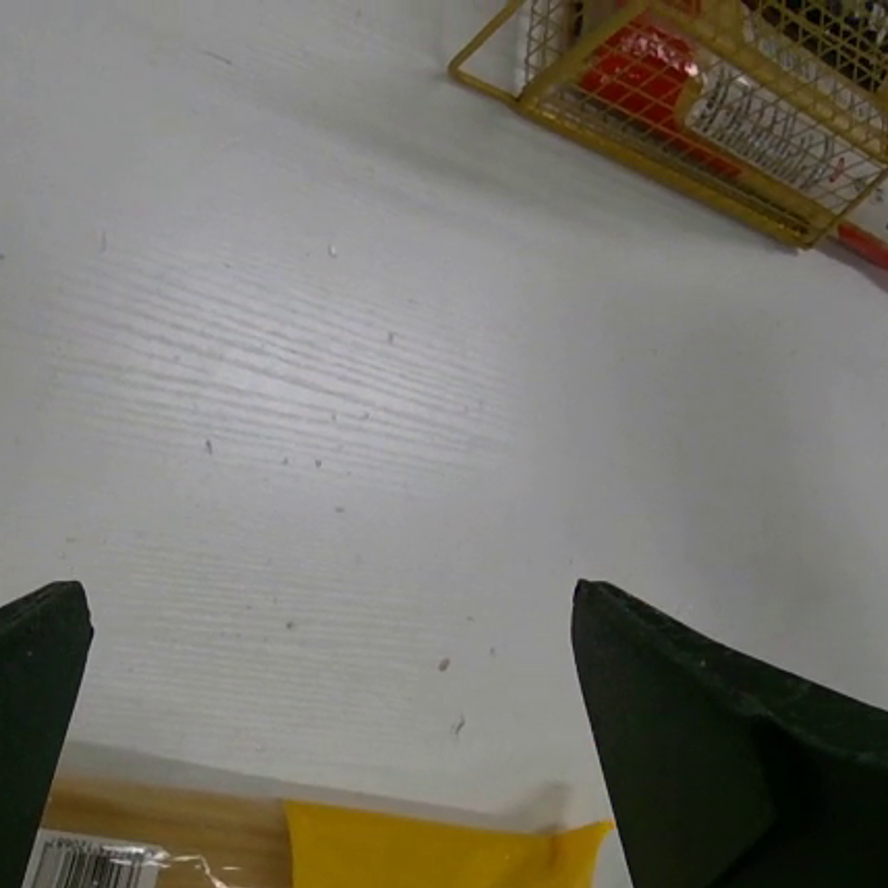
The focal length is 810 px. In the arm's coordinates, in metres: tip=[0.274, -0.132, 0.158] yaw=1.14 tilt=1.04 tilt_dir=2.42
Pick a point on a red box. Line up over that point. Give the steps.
Red box: at (662, 73)
Where the gripper would land: (153, 589)
Offset right in the picture ≈ 0.216 m
Offset up in the picture ≈ 0.228 m
Picture right, in the arm's axes = (cos(yaw), sin(yaw)) = (cos(1.14), sin(1.14)) = (0.418, 0.909)
Picture up, in the arm's axes = (-sin(yaw), cos(yaw)) = (-0.909, 0.418)
Move = offset right × picture right + offset up × picture up = 0.216 × (0.418, 0.909) + 0.228 × (-0.909, 0.418) = (-0.117, 0.292) m
New position = tip + move = (0.274, -0.132) + (-0.117, 0.292) = (0.157, 0.160) m
Length of the move = √((-0.117)² + 0.292²) = 0.315 m
Lined up before moving (within 0.02 m)? 0.315 ≥ 0.02, so no
